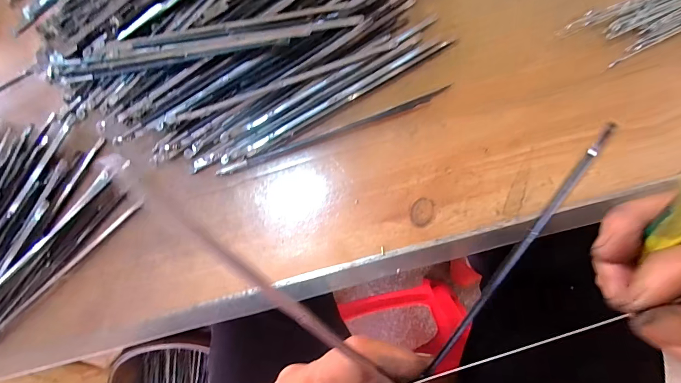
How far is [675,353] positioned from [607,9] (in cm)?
22.5

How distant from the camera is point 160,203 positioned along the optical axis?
0.849 ft

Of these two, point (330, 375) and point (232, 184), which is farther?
point (232, 184)

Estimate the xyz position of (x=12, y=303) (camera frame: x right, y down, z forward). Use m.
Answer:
(-0.260, 0.089, 0.256)

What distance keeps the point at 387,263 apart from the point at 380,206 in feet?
0.134

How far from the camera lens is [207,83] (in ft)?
0.806

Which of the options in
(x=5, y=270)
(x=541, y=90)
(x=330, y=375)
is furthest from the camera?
(x=5, y=270)

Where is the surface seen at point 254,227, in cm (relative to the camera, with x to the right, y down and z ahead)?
(-6.7, 2.8, 24.9)

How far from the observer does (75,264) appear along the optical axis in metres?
0.259

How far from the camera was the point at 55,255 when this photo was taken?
0.260 meters

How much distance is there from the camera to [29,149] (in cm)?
27.4

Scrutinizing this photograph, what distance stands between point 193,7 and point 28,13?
0.170 meters

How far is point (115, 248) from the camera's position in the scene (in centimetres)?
25.8

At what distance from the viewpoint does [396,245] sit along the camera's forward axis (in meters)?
0.231

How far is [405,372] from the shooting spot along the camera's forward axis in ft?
0.551

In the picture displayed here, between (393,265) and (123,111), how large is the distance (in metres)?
0.231

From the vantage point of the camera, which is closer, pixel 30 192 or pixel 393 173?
pixel 393 173

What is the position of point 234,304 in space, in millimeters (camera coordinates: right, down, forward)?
(-79, 84, 240)

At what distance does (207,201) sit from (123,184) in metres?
0.074

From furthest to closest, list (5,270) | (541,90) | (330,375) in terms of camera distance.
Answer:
(5,270)
(541,90)
(330,375)

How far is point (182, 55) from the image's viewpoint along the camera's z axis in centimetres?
23.4

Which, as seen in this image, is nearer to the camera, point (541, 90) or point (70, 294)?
point (541, 90)

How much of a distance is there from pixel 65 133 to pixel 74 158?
2.4 cm
